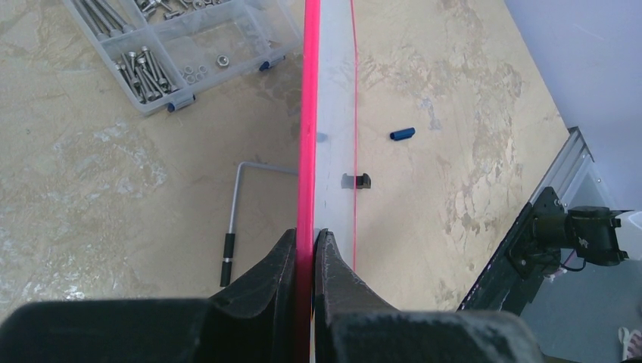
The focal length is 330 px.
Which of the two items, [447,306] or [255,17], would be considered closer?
[255,17]

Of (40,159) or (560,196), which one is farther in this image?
(560,196)

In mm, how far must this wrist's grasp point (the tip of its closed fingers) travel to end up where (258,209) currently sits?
236

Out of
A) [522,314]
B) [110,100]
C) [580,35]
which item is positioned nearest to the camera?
[110,100]

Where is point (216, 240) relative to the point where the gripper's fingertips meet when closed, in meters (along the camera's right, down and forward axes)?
(-0.110, 0.036, 0.200)

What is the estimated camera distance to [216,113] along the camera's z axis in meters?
0.363

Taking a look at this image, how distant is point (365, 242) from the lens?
439 millimetres

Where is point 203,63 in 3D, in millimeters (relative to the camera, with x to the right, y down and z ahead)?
(-137, -135, 359)

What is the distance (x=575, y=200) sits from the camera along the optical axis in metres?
0.694

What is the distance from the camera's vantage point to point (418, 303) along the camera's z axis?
471 mm

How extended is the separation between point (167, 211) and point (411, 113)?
14.45 inches

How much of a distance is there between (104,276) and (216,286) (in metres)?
0.103

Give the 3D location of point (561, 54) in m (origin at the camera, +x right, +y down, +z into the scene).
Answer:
(0.484, -0.268, 0.661)

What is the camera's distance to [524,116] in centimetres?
64.5

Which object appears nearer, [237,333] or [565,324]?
[237,333]

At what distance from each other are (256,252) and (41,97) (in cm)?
25.0

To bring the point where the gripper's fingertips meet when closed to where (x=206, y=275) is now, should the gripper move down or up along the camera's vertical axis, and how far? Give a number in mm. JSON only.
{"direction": "down", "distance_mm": 72}

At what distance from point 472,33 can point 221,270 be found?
588 millimetres

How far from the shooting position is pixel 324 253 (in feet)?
0.363

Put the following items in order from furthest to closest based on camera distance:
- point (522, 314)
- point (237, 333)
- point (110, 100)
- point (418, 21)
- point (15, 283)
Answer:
point (522, 314)
point (418, 21)
point (110, 100)
point (15, 283)
point (237, 333)

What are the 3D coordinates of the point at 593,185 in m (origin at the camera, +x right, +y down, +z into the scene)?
(0.611, 0.003, 0.735)

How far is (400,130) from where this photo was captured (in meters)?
0.480

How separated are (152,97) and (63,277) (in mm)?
183

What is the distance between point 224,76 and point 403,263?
34.2 centimetres

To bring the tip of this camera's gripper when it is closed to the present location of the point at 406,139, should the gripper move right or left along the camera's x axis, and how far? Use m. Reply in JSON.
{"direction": "right", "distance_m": 0.129}

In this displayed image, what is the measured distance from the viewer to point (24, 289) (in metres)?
0.272

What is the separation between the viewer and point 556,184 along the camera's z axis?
26.42 inches
